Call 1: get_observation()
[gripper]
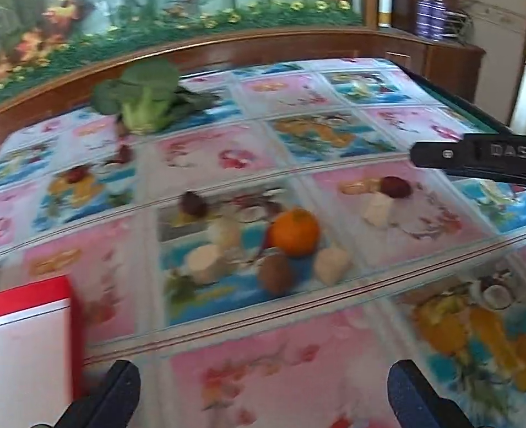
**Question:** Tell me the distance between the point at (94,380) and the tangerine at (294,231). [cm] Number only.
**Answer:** 16.3

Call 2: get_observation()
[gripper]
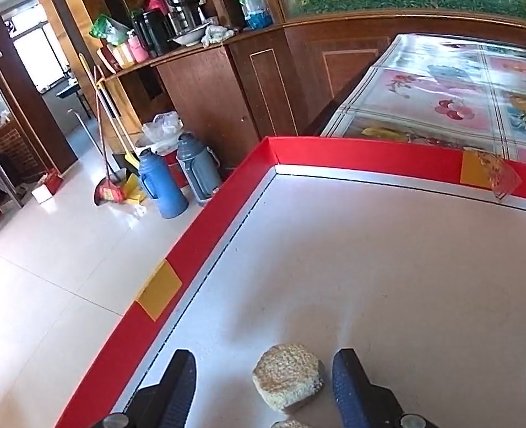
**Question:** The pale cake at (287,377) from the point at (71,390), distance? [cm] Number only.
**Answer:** 130.7

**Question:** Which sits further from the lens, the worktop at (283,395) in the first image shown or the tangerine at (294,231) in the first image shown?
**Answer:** tangerine

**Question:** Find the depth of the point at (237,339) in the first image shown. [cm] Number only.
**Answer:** 19.2

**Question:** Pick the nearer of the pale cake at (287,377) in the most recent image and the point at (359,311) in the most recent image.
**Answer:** pale cake at (287,377) in the most recent image

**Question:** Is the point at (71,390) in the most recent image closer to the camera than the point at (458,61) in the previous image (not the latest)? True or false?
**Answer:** True

